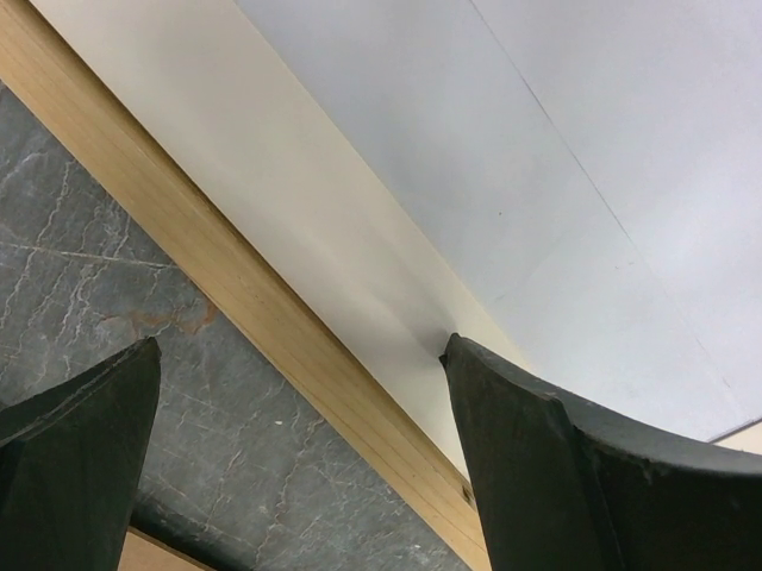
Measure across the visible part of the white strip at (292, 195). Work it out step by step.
Actual size ≈ 3.7 cm
Edge pixels: (246, 238), (349, 145)
Apparent size = √((349 - 246)² + (238 - 145)²) = 139 px
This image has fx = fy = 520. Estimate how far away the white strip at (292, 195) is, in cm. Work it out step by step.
Depth = focal length · actual size / apparent size = 520 · 3.7 / 139 = 13.8 cm
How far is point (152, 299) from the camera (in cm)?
16.2
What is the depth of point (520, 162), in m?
0.131
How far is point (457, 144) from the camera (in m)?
0.131
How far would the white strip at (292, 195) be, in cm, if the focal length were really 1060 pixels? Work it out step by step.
Depth = focal length · actual size / apparent size = 1060 · 3.7 / 139 = 28.2 cm
